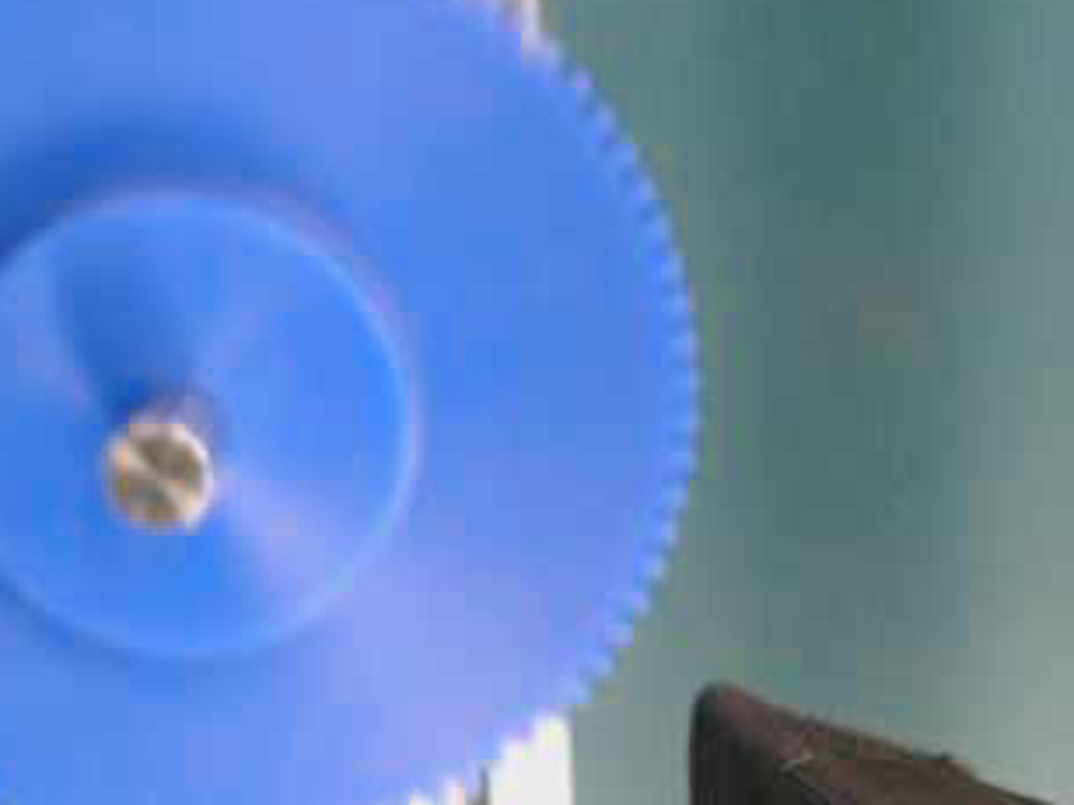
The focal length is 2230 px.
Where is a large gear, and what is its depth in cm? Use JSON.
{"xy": [190, 362], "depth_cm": 24.8}
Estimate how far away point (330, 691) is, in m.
0.27
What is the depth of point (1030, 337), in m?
0.30
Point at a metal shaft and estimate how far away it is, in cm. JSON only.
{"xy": [155, 470], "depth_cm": 23.5}
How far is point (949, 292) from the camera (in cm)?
29.8
